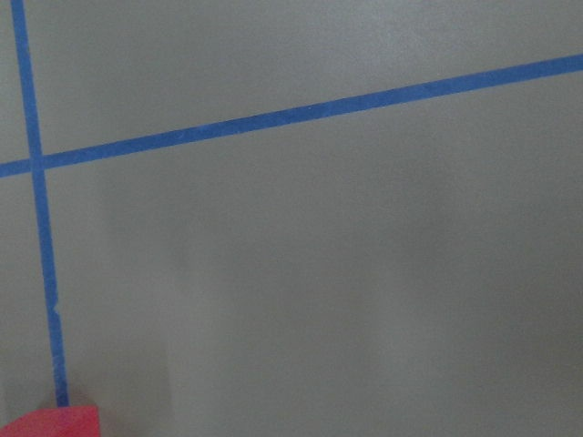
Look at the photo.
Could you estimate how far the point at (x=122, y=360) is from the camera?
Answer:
0.291 m
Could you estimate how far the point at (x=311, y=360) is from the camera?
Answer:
0.274 m
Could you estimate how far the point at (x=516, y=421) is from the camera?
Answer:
0.256 m
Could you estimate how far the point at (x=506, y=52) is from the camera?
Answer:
0.262 m
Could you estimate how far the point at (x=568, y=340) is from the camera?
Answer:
0.253 m
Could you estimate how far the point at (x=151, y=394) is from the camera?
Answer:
0.288 m
